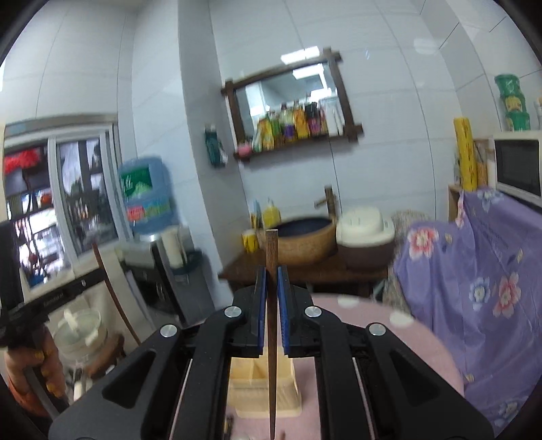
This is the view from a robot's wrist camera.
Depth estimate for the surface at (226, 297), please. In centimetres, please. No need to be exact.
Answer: It's roughly 111 centimeters from the lens.
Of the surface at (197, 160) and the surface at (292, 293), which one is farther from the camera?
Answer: It would be the surface at (197, 160).
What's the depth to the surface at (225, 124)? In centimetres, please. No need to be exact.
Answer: 120 centimeters from the camera.
